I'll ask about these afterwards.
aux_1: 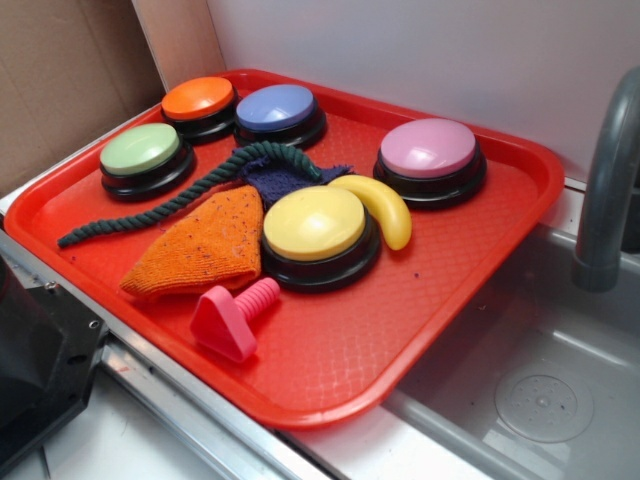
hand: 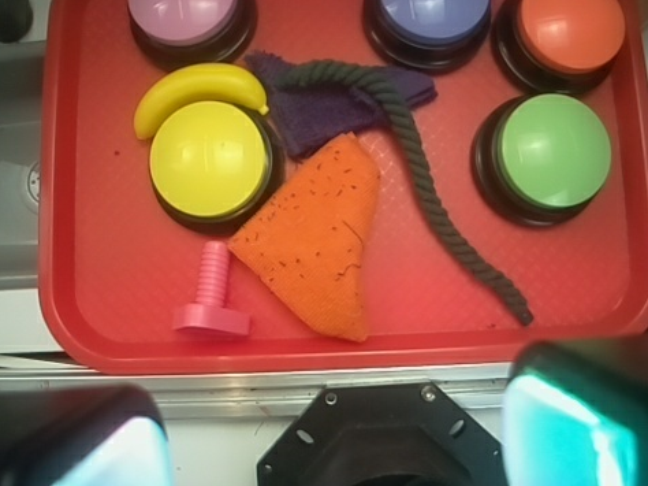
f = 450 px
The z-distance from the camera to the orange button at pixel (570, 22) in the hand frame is 0.27 m.
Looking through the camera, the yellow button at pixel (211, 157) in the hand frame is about 0.27 m away.
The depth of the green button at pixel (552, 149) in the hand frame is 0.26 m.
